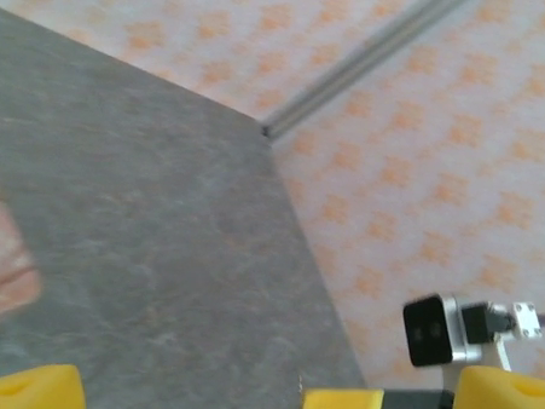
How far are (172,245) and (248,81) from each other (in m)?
0.379

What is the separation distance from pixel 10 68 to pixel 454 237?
62.2 centimetres

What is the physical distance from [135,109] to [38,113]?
146 millimetres

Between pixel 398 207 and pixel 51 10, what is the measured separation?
0.565 metres

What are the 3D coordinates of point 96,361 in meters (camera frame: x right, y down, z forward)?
(-0.140, 0.124, 0.370)

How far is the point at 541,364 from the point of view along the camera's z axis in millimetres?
635

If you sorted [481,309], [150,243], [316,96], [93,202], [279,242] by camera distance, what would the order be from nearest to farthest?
[481,309]
[93,202]
[150,243]
[279,242]
[316,96]

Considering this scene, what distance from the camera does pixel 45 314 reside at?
358 mm

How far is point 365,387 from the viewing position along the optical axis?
67.7 centimetres

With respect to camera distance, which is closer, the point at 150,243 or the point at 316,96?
the point at 150,243

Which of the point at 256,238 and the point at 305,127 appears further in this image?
the point at 305,127

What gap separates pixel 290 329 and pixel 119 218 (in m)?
0.267

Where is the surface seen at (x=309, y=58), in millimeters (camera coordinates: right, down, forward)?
(62, -242, 796)

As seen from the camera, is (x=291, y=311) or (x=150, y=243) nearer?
(x=150, y=243)

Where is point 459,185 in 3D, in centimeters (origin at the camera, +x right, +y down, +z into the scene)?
(28.4, -2.8, 72.7)

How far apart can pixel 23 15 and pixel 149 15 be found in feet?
0.479

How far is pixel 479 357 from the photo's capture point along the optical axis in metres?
0.271

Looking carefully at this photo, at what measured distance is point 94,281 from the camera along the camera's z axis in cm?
40.9

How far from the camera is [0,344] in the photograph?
32.1cm

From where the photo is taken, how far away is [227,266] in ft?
1.872

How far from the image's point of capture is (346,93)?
85.7cm

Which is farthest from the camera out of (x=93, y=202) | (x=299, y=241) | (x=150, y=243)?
(x=299, y=241)

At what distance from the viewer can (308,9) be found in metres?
0.694
